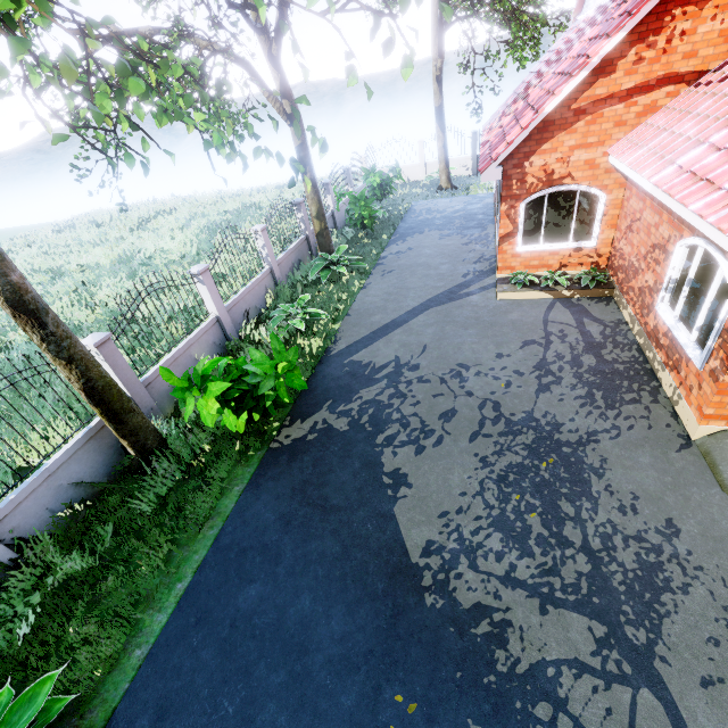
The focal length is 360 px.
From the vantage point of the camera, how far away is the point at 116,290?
16.1 meters

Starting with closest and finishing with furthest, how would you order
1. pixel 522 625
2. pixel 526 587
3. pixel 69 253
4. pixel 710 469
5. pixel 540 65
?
pixel 522 625, pixel 526 587, pixel 710 469, pixel 540 65, pixel 69 253

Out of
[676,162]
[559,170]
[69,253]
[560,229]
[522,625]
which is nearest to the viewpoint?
[522,625]

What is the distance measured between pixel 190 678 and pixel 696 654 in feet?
19.0

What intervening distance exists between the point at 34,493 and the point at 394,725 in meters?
6.44

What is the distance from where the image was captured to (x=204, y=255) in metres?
18.0

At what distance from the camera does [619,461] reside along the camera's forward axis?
586 centimetres

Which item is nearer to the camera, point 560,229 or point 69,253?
point 560,229

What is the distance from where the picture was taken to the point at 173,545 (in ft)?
19.1

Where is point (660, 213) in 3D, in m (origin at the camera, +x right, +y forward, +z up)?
(5.86, 7.20, 2.98)

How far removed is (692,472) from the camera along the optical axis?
5.50m

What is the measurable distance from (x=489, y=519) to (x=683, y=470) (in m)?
3.07

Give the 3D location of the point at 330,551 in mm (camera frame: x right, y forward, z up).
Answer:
(-505, 5480, -2817)

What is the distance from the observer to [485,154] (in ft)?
33.6

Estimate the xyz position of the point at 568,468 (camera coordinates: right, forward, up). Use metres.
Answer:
(3.32, 5.91, -1.69)

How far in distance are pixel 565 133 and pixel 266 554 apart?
11.0 meters

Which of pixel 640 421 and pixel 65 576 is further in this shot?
pixel 640 421

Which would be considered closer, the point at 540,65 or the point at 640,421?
the point at 640,421

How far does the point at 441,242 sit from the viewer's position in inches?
594

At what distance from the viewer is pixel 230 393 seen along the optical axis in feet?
22.4

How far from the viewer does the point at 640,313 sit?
797 cm

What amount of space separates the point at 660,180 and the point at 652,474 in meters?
4.83

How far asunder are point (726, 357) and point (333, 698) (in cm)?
678
